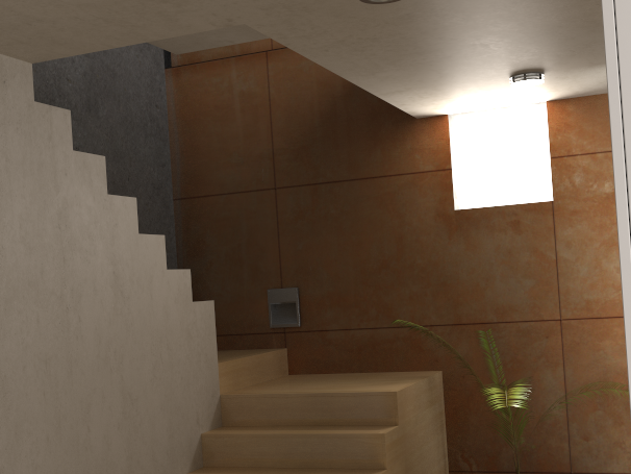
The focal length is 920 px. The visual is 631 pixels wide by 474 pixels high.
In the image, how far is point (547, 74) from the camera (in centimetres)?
484

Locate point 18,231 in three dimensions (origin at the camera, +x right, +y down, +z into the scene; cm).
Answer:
(-121, -2, 374)

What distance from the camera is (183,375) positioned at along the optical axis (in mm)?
4875

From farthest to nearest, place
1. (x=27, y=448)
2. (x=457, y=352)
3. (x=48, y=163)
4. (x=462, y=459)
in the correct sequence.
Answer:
(x=462, y=459)
(x=457, y=352)
(x=48, y=163)
(x=27, y=448)

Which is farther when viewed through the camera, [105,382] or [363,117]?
[363,117]

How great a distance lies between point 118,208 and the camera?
4437 mm

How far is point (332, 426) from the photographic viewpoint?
4.95 m

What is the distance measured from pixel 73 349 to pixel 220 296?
7.85 ft

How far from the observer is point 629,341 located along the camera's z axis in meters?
1.60

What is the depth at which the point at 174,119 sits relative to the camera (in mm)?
6533

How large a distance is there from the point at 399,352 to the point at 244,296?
45.4 inches

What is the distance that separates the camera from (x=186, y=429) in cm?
486

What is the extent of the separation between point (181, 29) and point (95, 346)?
59.0 inches

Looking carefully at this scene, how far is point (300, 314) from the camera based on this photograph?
242 inches

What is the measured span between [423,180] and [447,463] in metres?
1.78

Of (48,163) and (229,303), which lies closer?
(48,163)

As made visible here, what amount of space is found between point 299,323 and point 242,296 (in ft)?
1.53

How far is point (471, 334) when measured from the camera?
18.8 feet

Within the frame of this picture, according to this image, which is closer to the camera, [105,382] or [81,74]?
[105,382]

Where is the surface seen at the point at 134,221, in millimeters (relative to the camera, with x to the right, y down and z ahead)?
(-894, -77, 4565)

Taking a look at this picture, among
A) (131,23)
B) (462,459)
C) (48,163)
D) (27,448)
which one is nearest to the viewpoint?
(131,23)

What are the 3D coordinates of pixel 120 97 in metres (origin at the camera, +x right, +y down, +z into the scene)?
(-1.26, -0.90, 6.01)

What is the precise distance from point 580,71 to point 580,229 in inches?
42.4
